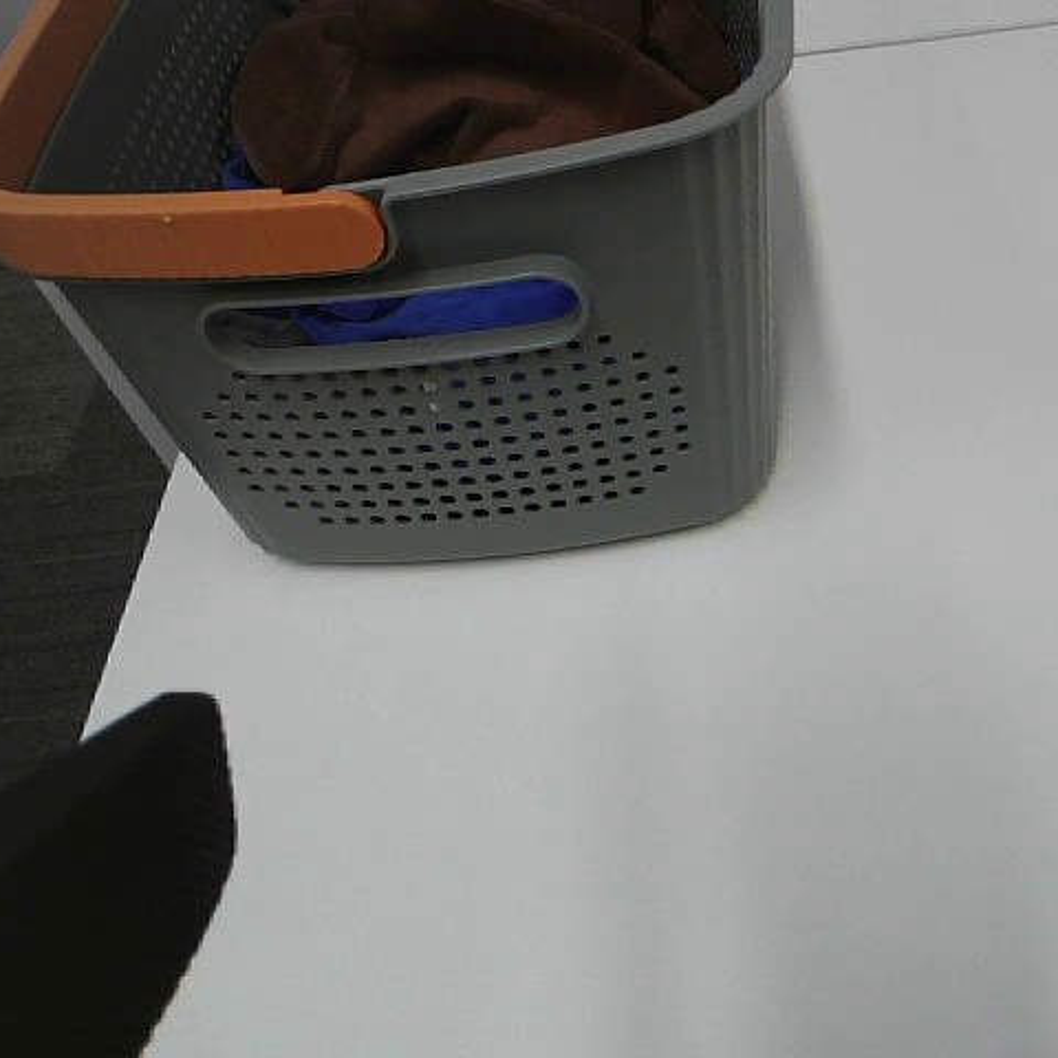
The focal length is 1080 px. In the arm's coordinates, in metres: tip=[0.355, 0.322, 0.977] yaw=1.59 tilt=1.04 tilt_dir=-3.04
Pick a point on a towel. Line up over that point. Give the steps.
Towel: pixel (470, 89)
Spot straight below the gripper: below the image
Offset right in the image ≈ -0.104 m
Offset up in the image ≈ 0.384 m
Image right, in the arm's axes = (cos(yaw), sin(yaw)) = (cos(1.59), sin(1.59)) = (-0.019, 1.000)
Image up, in the arm's axes = (-sin(yaw), cos(yaw)) = (-1.000, -0.019)
Move = offset right × image right + offset up × image up = -0.104 × (-0.019, 1.000) + 0.384 × (-1.000, -0.019) = (-0.382, -0.111) m
Goal = tip + move = (0.355, 0.322) + (-0.382, -0.111) = (-0.027, 0.211) m
Distance to move = √((-0.382)² + (-0.111)²) = 0.398 m
Lined up already (within 0.02 m)? 0.398 ≥ 0.02, so no
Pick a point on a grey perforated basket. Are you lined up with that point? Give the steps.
Grey perforated basket: pixel (494, 417)
Spot straight below the gripper: below the image
Offset right in the image ≈ -0.080 m
Offset up in the image ≈ 0.205 m
Image right, in the arm's axes = (cos(yaw), sin(yaw)) = (cos(1.59), sin(1.59)) = (-0.019, 1.000)
Image up, in the arm's axes = (-sin(yaw), cos(yaw)) = (-1.000, -0.019)
Move = offset right × image right + offset up × image up = -0.080 × (-0.019, 1.000) + 0.205 × (-1.000, -0.019) = (-0.203, -0.084) m
Goal = tip + move = (0.355, 0.322) + (-0.203, -0.084) = (0.152, 0.238) m
Distance to move = √((-0.203)² + (-0.084)²) = 0.220 m
Lined up (within 0.02 m)? 0.220 ≥ 0.02, so no
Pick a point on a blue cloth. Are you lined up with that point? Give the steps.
Blue cloth: pixel (439, 307)
Spot straight below the gripper: below the image
Offset right in the image ≈ -0.087 m
Offset up in the image ≈ 0.211 m
Image right, in the arm's axes = (cos(yaw), sin(yaw)) = (cos(1.59), sin(1.59)) = (-0.019, 1.000)
Image up, in the arm's axes = (-sin(yaw), cos(yaw)) = (-1.000, -0.019)
Move = offset right × image right + offset up × image up = -0.087 × (-0.019, 1.000) + 0.211 × (-1.000, -0.019) = (-0.209, -0.091) m
Goal = tip + move = (0.355, 0.322) + (-0.209, -0.091) = (0.146, 0.231) m
Distance to move = √((-0.209)² + (-0.091)²) = 0.228 m
Lined up (within 0.02 m)? 0.228 ≥ 0.02, so no
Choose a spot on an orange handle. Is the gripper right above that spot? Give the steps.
Orange handle: pixel (175, 219)
Spot straight below the gripper: below the image
Offset right in the image ≈ -0.144 m
Offset up in the image ≈ 0.196 m
Image right, in the arm's axes = (cos(yaw), sin(yaw)) = (cos(1.59), sin(1.59)) = (-0.019, 1.000)
Image up, in the arm's axes = (-sin(yaw), cos(yaw)) = (-1.000, -0.019)
Move = offset right × image right + offset up × image up = -0.144 × (-0.019, 1.000) + 0.196 × (-1.000, -0.019) = (-0.193, -0.148) m
Goal = tip + move = (0.355, 0.322) + (-0.193, -0.148) = (0.162, 0.174) m
Distance to move = √((-0.193)² + (-0.148)²) = 0.243 m
Lined up (within 0.02 m)? 0.243 ≥ 0.02, so no
